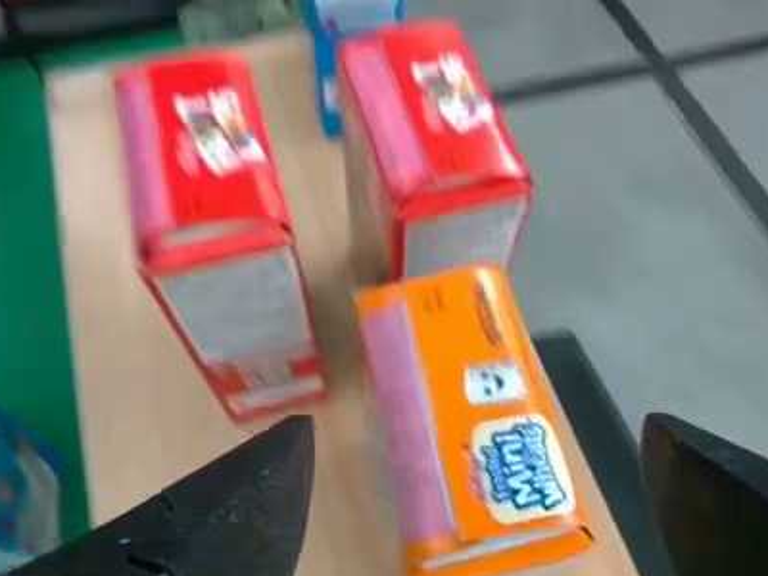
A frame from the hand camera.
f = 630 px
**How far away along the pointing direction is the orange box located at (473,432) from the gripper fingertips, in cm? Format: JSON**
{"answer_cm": 2.5}

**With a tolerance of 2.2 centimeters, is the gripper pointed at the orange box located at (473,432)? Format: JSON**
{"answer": true}

